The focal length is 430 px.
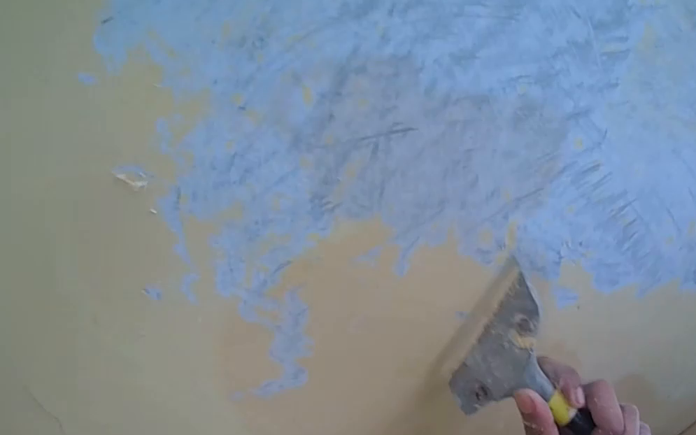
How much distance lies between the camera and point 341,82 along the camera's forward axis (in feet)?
0.51

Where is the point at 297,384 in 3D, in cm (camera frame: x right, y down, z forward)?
(-3.6, 10.2, 25.6)

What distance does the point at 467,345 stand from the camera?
0.26m

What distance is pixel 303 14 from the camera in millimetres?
139

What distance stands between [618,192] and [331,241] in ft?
0.55

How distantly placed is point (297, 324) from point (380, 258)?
2.31 inches

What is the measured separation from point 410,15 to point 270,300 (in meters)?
0.14

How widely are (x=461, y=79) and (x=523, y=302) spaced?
0.14 m

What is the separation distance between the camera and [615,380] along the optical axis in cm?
39.2

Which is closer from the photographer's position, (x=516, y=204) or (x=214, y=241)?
(x=214, y=241)

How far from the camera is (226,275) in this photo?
7.77 inches

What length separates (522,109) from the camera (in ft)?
0.58

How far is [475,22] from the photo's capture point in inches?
5.90

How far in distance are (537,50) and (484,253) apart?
11.3cm

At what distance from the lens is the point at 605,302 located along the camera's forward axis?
28.7cm

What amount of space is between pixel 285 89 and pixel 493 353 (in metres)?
0.19

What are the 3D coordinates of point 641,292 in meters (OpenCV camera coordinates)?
(0.241, 0.059, 0.292)

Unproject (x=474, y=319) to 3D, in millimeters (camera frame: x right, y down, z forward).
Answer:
(76, 63, 250)

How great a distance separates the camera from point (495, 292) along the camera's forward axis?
240 millimetres
